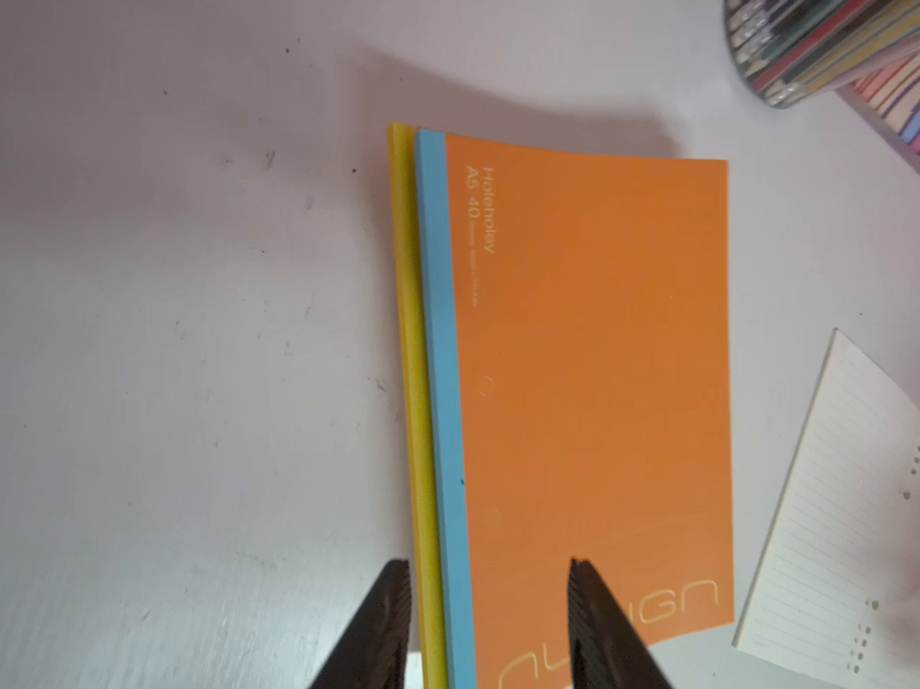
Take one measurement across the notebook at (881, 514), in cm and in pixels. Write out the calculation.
Physical size ≈ 21.1 cm
Edge pixels: (828, 681), (916, 408)
Apparent size = √((916 − 828)² + (681 − 408)²) = 287 px
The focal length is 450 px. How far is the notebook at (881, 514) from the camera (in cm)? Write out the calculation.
Distance = focal length × physical size / apparent size = 450 × 21.1 / 287 = 33.1 cm
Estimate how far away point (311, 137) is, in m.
0.163
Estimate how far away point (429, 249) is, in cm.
15.3
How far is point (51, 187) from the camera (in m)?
0.133
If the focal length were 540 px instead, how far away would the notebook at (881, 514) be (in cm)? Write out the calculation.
Distance = focal length × physical size / apparent size = 540 × 21.1 / 287 = 39.7 cm
